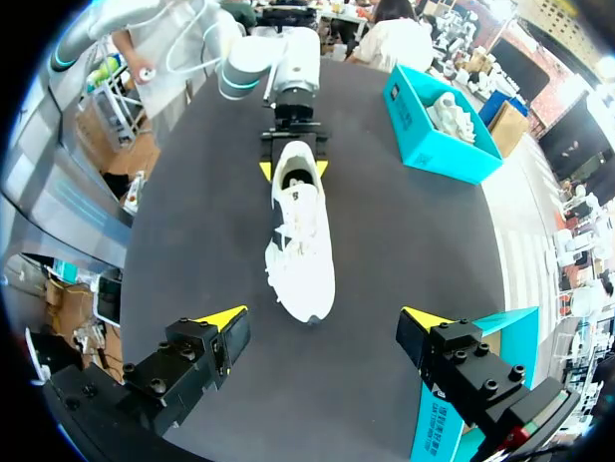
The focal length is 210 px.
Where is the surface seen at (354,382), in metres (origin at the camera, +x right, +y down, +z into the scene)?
(0.079, 0.276, 0.302)

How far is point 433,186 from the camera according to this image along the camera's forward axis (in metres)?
0.474

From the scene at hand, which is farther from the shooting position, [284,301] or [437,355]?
[284,301]

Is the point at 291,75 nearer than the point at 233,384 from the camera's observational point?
No

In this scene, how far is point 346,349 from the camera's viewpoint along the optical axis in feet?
1.067

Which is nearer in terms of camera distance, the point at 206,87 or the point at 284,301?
the point at 284,301

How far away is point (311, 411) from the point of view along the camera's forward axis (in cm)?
27.5

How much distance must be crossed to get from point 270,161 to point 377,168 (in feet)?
0.840

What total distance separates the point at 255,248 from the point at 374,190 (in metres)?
0.282

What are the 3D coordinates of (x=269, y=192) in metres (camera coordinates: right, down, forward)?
(-0.077, -0.079, 0.417)

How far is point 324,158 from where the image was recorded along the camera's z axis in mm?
374

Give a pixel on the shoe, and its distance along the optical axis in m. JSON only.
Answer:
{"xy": [300, 238], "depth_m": 0.303}

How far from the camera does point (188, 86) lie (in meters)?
0.637

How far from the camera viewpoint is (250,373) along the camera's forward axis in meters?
0.294

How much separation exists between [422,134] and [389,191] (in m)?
0.161

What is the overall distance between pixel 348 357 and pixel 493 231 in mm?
560

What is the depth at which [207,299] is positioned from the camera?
1.089 feet

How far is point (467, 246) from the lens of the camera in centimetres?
42.3

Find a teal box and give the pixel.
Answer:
(435, 125)
